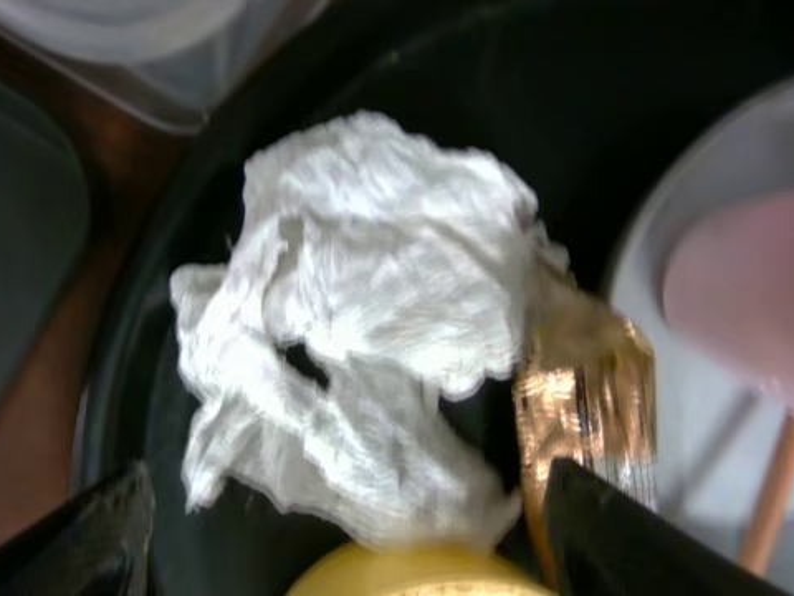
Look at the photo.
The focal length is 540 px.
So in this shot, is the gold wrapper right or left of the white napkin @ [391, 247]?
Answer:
right
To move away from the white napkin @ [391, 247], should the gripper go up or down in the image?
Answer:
down
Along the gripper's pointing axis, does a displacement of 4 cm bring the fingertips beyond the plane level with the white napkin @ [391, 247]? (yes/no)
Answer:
No
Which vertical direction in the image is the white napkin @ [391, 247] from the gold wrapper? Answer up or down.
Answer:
up
